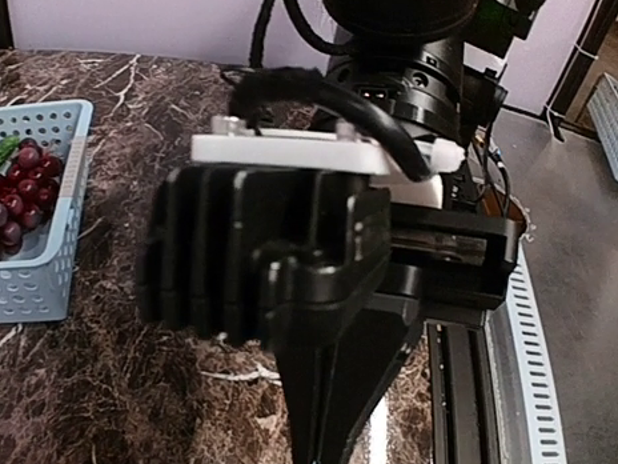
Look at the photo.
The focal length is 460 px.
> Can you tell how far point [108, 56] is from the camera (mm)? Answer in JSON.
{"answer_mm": 637}
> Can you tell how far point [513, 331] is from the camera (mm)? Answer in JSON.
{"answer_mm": 394}
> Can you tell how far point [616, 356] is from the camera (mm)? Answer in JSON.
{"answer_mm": 393}
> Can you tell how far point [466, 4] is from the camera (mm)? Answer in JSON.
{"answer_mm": 127}
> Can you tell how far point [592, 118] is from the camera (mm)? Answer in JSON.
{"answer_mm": 753}
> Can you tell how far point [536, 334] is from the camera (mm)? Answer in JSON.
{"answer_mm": 396}
